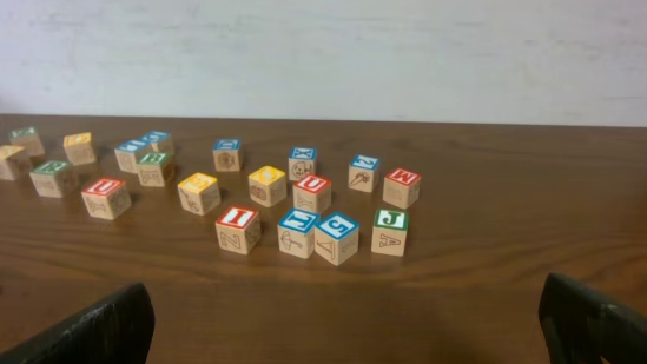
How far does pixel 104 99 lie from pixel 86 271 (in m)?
0.38

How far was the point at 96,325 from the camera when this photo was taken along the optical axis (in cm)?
7.6

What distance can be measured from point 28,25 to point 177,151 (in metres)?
0.30

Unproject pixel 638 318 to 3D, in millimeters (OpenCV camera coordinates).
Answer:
(58, 25, 68)

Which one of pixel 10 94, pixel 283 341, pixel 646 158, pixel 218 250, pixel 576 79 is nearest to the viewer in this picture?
pixel 283 341

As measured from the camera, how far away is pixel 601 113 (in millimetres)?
590

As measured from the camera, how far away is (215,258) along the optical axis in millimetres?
348

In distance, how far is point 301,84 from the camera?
0.59 meters

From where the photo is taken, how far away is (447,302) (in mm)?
302

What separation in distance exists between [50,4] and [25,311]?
1.508ft

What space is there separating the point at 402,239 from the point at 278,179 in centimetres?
14.6

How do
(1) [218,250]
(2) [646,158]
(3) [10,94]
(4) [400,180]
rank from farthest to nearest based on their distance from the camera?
(3) [10,94] → (2) [646,158] → (4) [400,180] → (1) [218,250]

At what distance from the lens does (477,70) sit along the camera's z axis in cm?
56.5

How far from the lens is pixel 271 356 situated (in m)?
0.27

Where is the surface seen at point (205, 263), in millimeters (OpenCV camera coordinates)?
(-104, 72, 343)

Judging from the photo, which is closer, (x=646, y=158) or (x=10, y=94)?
(x=646, y=158)

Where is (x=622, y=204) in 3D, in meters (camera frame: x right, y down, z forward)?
(0.337, 0.025, 0.414)

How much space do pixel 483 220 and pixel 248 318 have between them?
0.25 metres

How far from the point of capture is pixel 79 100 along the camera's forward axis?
2.046 feet

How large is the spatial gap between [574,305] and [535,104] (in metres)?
0.60

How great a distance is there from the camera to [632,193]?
1.418ft

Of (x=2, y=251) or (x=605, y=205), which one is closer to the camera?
(x=2, y=251)

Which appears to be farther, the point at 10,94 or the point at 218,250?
the point at 10,94
